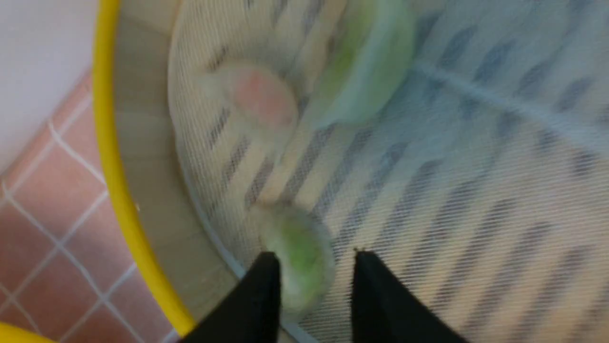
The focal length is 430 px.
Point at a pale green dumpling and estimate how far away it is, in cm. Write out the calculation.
Pixel: (295, 236)
Opposite edges: (282, 204), (316, 305)
Apparent span = √((316 − 282)² + (305 − 204)²) = 107 px
Physical span ≈ 4.2 cm
Distance from the camera = focal length × physical span ÷ apparent span = 430 × 4.2 ÷ 107 = 16.9 cm
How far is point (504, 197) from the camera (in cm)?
15.0
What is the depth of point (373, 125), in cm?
16.2
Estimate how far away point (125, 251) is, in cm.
22.4
